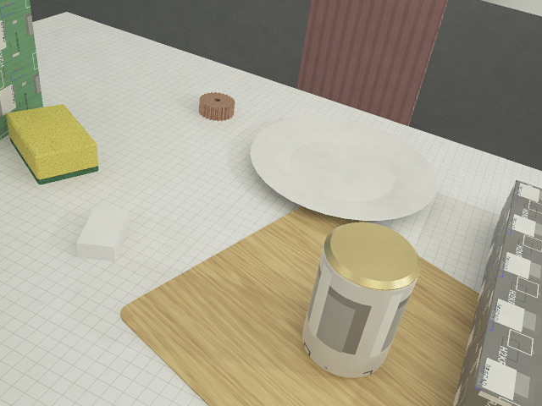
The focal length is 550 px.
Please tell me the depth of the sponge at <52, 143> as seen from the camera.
~0.602 meters

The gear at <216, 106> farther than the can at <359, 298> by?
~0.368 meters

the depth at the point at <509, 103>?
~2.698 meters

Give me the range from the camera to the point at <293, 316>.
~0.491 meters

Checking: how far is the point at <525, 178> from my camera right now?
~0.751 meters

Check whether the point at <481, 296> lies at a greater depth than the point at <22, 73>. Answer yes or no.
no

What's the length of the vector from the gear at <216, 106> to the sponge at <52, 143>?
~0.233 meters

